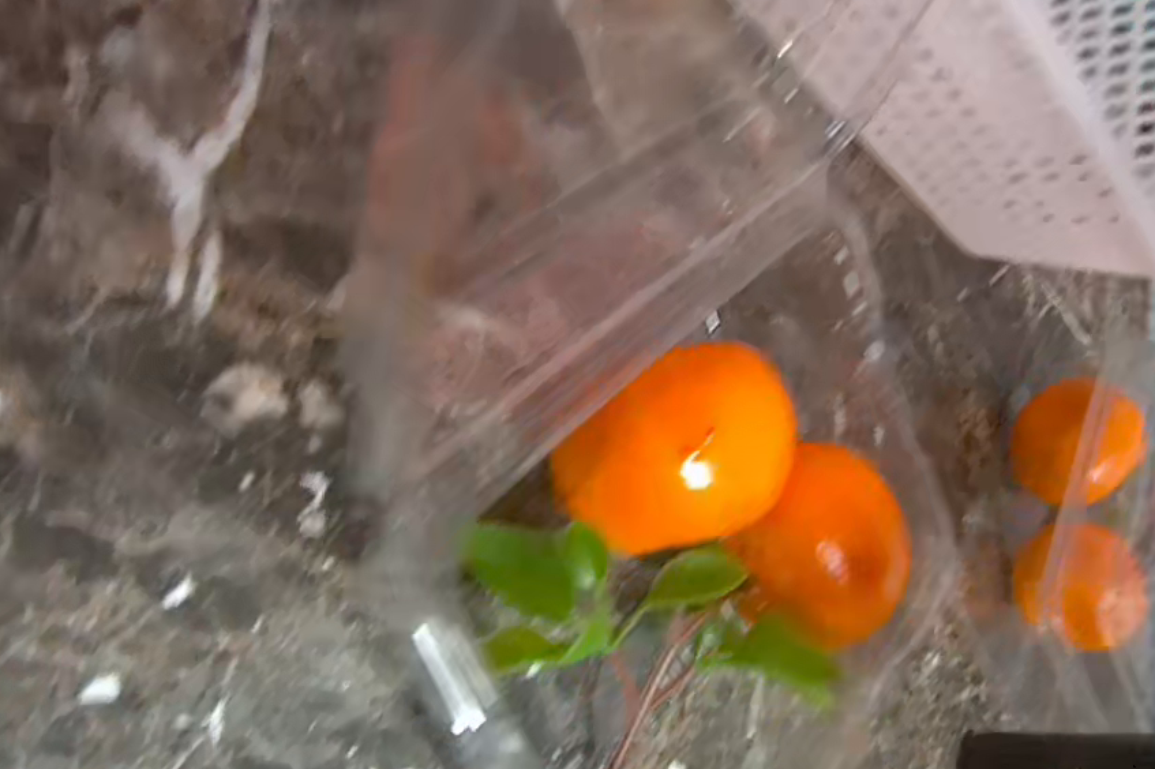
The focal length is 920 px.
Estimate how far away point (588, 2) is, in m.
0.263
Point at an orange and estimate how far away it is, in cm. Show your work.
Pixel: (670, 472)
Endpoints: (598, 532), (780, 379)
Size in pixels = sqrt((780 - 598)^2 + (532 - 379)^2) = 238 px
True size: about 5.7 cm
Distance from the camera = focal length * true size / size in pixels = 920 * 5.7 / 238 = 22.0 cm
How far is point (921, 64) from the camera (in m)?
0.291
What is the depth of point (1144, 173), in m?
0.412
